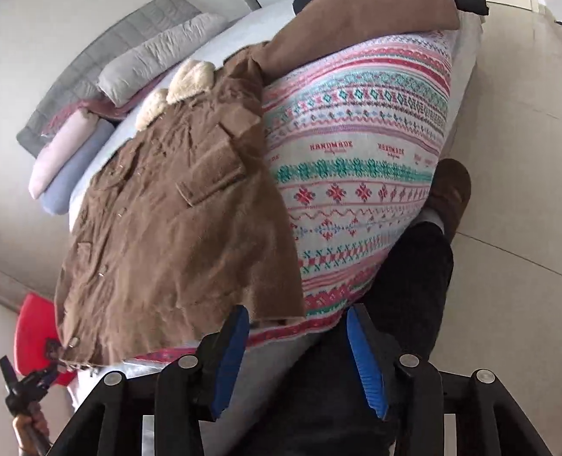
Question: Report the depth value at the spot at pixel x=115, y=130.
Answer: 130.6 centimetres.

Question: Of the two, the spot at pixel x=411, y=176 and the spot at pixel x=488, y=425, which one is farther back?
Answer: The spot at pixel x=411, y=176.

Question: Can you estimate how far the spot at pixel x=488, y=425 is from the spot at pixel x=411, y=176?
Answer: 29.0 centimetres.

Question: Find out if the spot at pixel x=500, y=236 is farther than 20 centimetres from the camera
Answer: Yes.

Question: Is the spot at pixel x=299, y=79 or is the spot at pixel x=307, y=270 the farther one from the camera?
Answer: The spot at pixel x=299, y=79.

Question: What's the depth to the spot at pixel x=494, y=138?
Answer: 57.1 centimetres.

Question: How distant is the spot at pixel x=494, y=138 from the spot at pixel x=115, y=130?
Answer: 183.2 centimetres.

